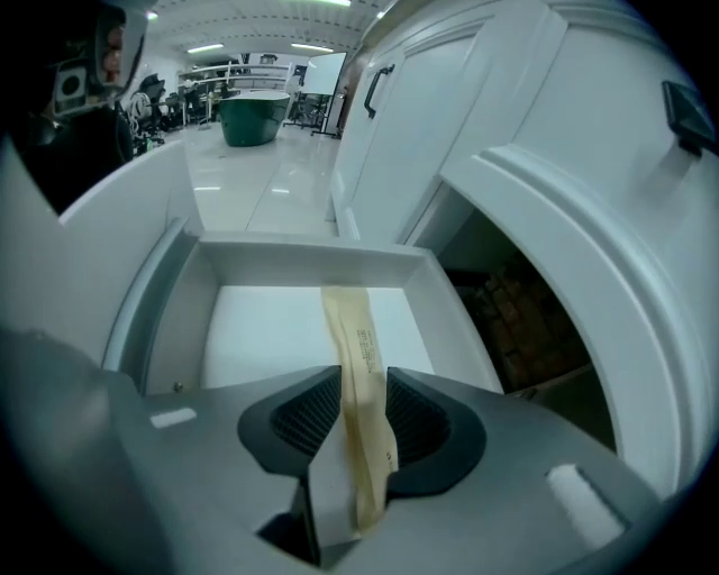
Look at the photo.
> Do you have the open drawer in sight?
yes
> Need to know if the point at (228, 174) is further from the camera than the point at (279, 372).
yes
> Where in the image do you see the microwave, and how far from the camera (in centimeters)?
not in this picture
